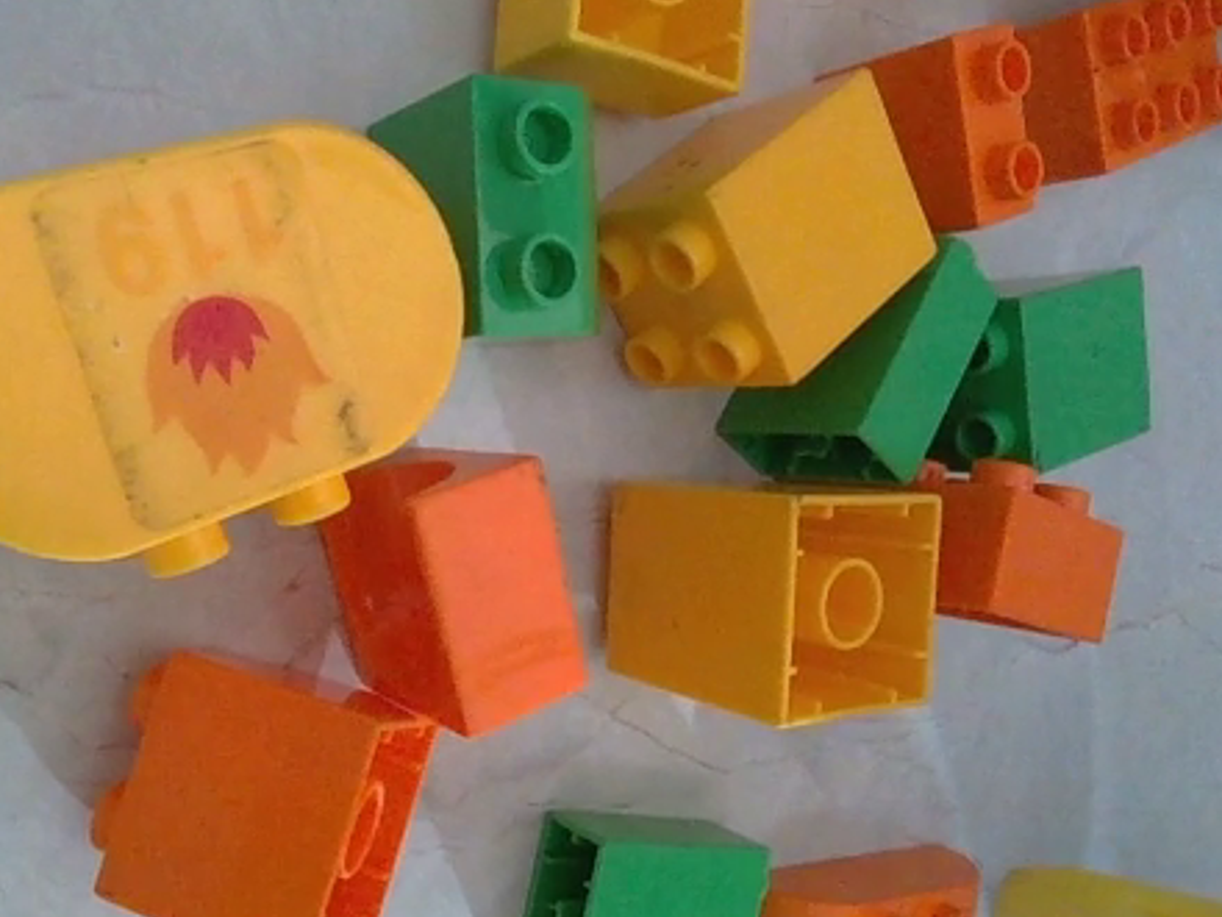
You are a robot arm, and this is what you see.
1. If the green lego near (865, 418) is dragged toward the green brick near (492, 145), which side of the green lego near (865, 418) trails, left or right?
Right
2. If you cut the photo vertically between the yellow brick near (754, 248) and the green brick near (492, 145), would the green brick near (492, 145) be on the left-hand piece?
Yes
